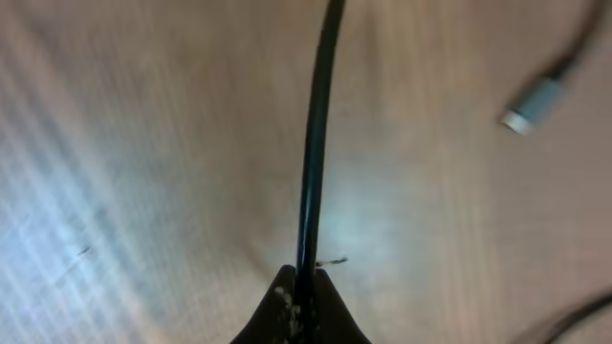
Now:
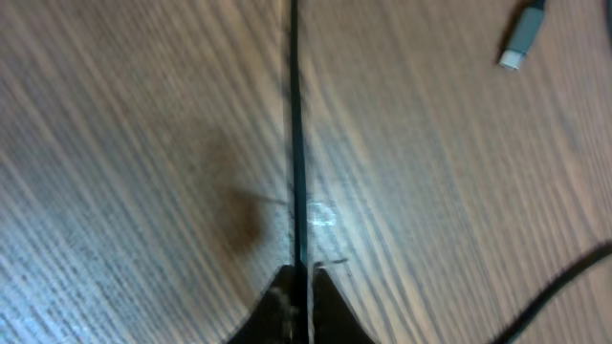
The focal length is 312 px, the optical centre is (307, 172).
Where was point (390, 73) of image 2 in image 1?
[516, 63]
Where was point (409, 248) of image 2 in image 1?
[489, 226]
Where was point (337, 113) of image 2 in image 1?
[462, 86]
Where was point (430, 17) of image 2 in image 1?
[565, 21]
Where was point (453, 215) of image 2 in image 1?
[535, 208]
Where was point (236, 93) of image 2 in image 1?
[388, 46]
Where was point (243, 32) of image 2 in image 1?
out of view
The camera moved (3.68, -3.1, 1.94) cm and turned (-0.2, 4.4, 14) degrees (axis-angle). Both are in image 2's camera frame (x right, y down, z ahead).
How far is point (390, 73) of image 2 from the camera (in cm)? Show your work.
Match in image 1: (516, 63)
Lens distortion: small
Without the rotation = (516, 63) rotated by (0.2, -4.4, -14) degrees = (453, 24)
Parallax in x = 453 - 390 = 63 px
Pixels from centre = 453 - 307 = 146 px
Depth = (focal length * move right - pixels from centre * move ahead) / parallax = (312 * 3.68 - 146 * 1.94) / 63 = (1148.16 - 283.24) / 63 = 864.92 / 63 = 13.7 cm
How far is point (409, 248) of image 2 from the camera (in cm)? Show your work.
Match in image 1: (489, 226)
Lens distortion: small
Without the rotation = (489, 226) rotated by (0.2, -4.4, -14) degrees = (465, 182)
Parallax in y = 182 - 248 = -66 px
Pixels from centre = 182 - 172 = 10 px
Depth = (focal length * move down - pixels from centre * move ahead) / parallax = (312 * (-3.1) - 10 * 1.94) / (-66) = (-967.2 - 19.4) / (-66) = -986.6 / (-66) = 14.9 cm
